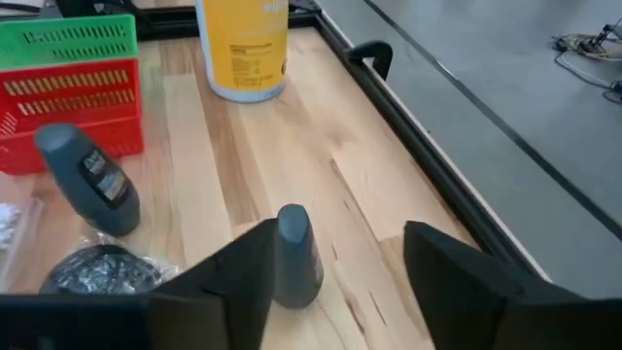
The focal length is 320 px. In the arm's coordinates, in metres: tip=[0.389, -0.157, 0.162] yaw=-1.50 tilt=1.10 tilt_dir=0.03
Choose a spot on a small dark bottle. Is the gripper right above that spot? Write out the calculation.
Small dark bottle: pixel (93, 183)
Spot straight below the gripper: below the image
Gap right in the image ≈ -0.165 m
Gap up in the image ≈ 0.092 m
Image right, in the arm's axes = (cos(yaw), sin(yaw)) = (cos(-1.50), sin(-1.50)) = (0.071, -0.997)
Image up, in the arm's axes = (-sin(yaw), cos(yaw)) = (0.997, 0.071)
Move = gap right × image right + gap up × image up = -0.165 × (0.071, -0.997) + 0.092 × (0.997, 0.071) = (0.080, 0.171) m
Goal = tip + move = (0.389, -0.157) + (0.080, 0.171) = (0.469, 0.014) m
Length of the move = √(0.080² + 0.171²) = 0.189 m
Lined up (within 0.02 m)? 0.189 ≥ 0.02, so no
